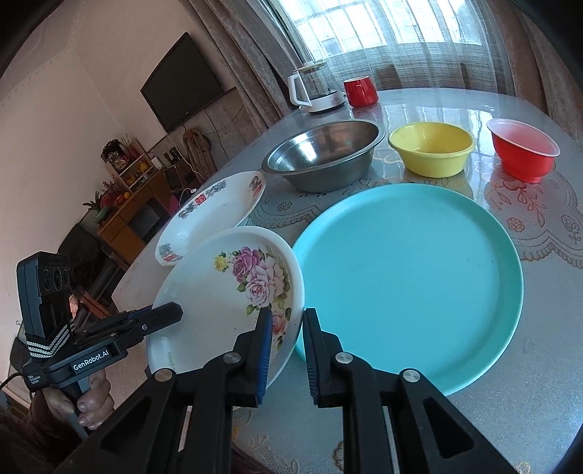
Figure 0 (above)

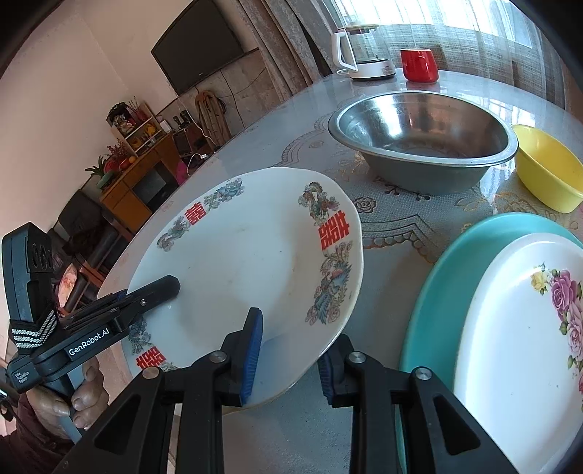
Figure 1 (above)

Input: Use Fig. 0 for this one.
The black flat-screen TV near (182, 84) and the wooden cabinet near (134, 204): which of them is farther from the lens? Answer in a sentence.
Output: When the black flat-screen TV near (182, 84) and the wooden cabinet near (134, 204) are compared by camera distance, the farther is the wooden cabinet.
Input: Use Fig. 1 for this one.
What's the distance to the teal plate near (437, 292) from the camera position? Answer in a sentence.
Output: The camera sees the teal plate near (437, 292) at a depth of 9.9 cm.
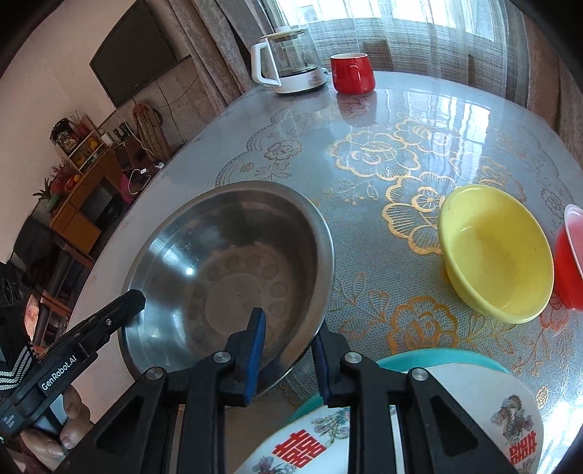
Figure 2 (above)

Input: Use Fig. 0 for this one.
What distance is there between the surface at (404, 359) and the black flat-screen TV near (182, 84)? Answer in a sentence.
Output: distance from the surface at (404, 359) to the black flat-screen TV near (182, 84) is roughly 197.7 cm
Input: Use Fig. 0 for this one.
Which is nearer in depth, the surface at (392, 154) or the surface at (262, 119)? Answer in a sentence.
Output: The surface at (392, 154) and the surface at (262, 119) differ in depth, and the closer of them is the surface at (392, 154).
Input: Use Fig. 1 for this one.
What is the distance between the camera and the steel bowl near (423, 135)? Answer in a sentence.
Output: The z-distance from the camera to the steel bowl near (423, 135) is 18.2 cm.
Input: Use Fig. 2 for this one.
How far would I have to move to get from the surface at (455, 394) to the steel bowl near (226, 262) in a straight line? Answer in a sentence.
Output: The surface at (455, 394) and the steel bowl near (226, 262) sit about 19.1 cm from each other.
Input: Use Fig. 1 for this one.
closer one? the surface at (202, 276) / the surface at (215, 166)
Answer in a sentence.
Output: Depth-wise, of the surface at (202, 276) and the surface at (215, 166), the nearer is the surface at (202, 276).
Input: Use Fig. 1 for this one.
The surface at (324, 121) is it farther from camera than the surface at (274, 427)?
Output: Yes
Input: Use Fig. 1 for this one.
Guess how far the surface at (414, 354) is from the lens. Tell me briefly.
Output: The depth of the surface at (414, 354) is 8.8 cm.
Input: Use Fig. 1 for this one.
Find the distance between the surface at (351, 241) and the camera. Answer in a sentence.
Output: The surface at (351, 241) lies at roughly 10.8 cm from the camera.
